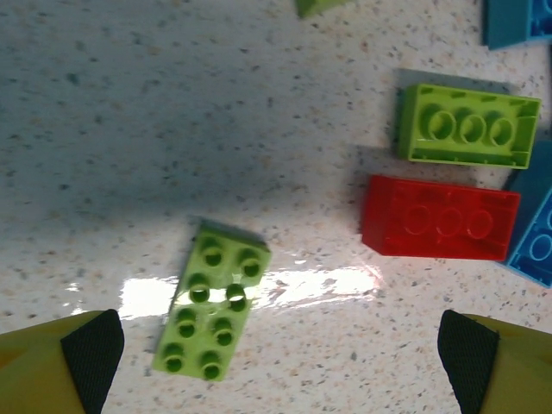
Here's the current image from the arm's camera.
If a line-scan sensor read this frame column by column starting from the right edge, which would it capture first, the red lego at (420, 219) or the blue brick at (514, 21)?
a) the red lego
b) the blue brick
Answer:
b)
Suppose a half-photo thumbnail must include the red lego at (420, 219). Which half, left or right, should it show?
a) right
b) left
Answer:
a)
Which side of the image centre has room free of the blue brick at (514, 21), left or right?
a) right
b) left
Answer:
b)
